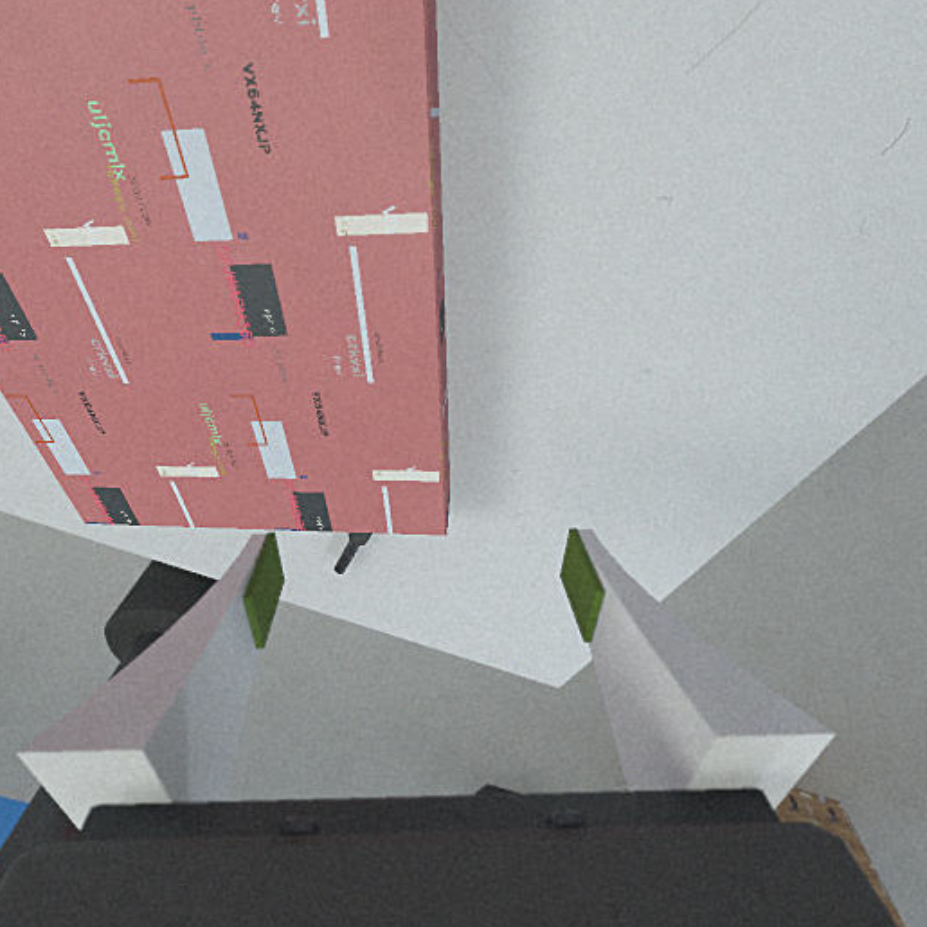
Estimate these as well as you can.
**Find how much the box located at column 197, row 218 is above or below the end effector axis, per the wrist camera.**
up by 6.8 centimeters

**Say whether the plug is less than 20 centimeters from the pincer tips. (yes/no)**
yes

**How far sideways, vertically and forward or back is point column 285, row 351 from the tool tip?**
left by 4.4 centimeters, up by 2.8 centimeters, forward by 6.6 centimeters

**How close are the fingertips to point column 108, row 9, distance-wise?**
14.8 centimeters

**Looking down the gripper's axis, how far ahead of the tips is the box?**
6.5 centimeters

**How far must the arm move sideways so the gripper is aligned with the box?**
left by 6.3 centimeters

